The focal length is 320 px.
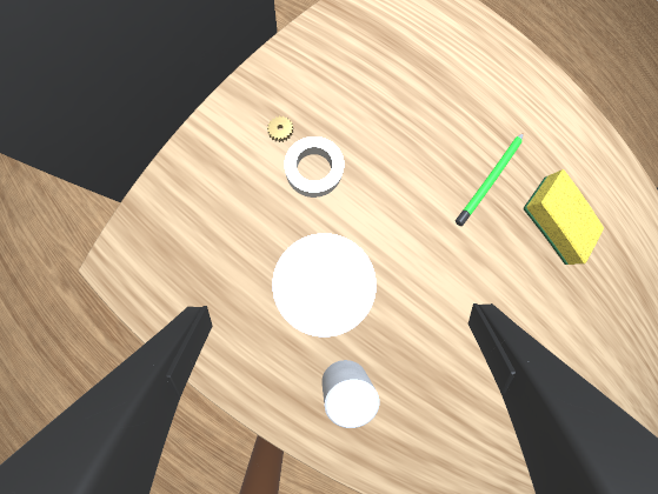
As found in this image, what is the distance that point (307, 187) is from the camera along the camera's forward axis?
0.913 feet

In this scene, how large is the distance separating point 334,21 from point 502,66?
21.7 cm

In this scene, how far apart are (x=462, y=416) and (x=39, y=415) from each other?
63.30 inches

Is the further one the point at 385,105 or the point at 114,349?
the point at 114,349

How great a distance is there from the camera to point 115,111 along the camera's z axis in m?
0.497

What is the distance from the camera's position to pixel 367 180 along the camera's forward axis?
301 mm

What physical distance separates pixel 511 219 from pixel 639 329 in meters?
0.309

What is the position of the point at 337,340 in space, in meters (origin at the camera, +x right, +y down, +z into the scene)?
(0.007, 0.086, 0.288)

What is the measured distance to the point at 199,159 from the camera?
29.4cm

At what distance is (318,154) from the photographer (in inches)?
11.80

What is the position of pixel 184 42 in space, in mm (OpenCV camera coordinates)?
(-299, -414, 522)

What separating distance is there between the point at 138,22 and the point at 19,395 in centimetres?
156.0

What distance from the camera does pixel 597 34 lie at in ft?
3.867

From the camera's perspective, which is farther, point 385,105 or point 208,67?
point 208,67

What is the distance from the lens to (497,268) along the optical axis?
302 mm

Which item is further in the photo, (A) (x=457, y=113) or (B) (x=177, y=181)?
(A) (x=457, y=113)

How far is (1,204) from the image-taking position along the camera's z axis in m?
0.917
